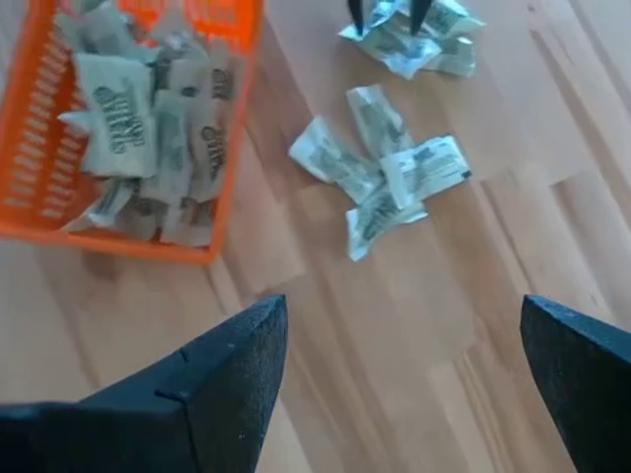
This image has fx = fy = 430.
Looking down the gripper's axis, the fingertips are behind the bin at (x=21, y=157) by 4.7 in.
Measured against the claw, the bin at (x=21, y=157) lies left.
Per the wrist feed, pointing the jaws at the bin at (x=21, y=157) needs a move up.
